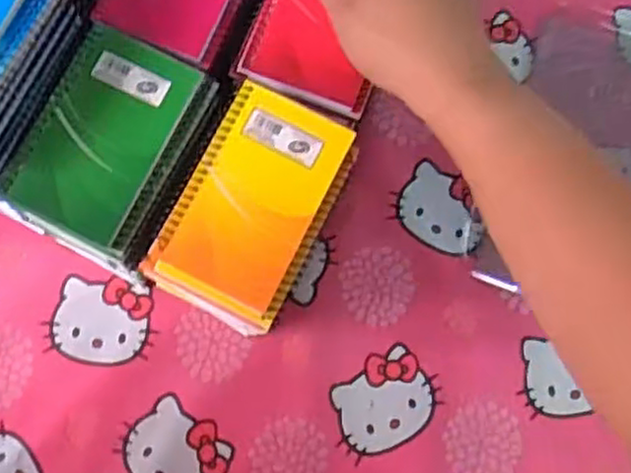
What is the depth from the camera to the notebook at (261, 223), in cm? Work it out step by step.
Edges: (310, 108), (200, 308)
Actual size parallel to the image plane ≈ 14.6 cm
Apparent size = √((310 − 200)² + (308 − 108)²) = 228 px
Focal length ≈ 720 px
Distance = focal length × actual size / apparent size = 720 × 14.6 / 228 = 46.1 cm
